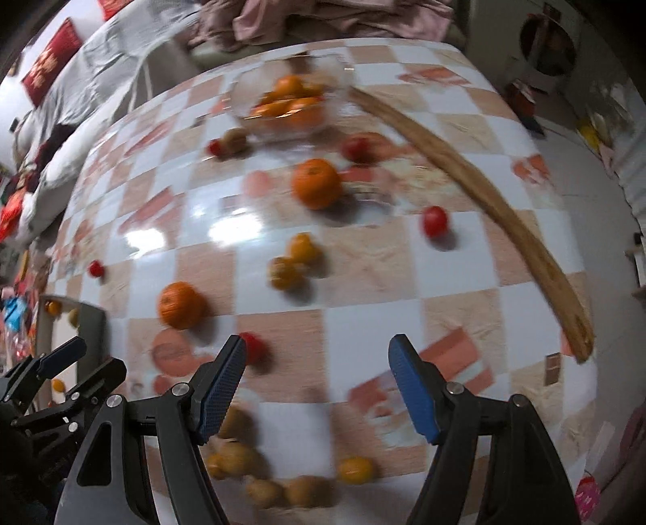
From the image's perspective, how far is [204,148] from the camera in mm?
236

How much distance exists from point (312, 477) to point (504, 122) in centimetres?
38.7

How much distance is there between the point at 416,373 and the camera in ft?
0.273

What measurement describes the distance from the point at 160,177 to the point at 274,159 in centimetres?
15.3

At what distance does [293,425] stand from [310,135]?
245 mm

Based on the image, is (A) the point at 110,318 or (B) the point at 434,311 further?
(A) the point at 110,318

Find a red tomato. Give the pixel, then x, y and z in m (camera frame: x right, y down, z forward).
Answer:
(253, 346), at (-0.041, 0.046, 0.153)

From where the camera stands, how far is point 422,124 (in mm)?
198

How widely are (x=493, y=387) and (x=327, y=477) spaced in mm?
133

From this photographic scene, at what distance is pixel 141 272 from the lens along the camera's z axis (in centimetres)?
20.4

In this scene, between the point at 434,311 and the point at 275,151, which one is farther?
the point at 275,151

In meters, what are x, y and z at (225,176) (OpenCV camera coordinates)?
(-0.089, -0.096, 0.215)

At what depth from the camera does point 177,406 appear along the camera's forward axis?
0.201 ft

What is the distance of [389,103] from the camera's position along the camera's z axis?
21.3 centimetres

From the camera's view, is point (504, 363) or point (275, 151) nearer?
point (504, 363)

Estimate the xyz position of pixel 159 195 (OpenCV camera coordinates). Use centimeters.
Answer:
(-17.7, -9.0, 22.8)

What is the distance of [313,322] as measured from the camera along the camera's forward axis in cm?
16.4

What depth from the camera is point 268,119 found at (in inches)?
6.50
